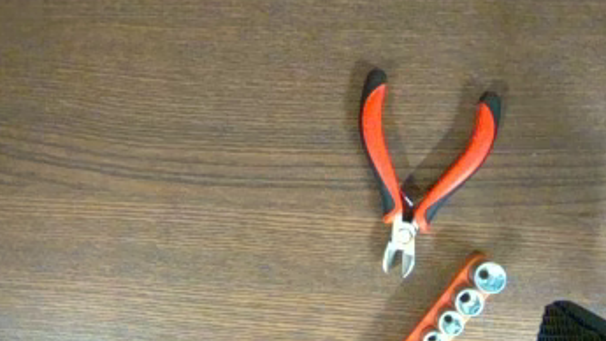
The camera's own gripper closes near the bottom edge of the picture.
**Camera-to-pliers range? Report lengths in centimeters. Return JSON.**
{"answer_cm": 30.8}

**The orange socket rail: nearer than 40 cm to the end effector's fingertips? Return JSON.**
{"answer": true}

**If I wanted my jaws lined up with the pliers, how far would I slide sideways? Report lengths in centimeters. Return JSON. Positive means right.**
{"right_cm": 7.4}

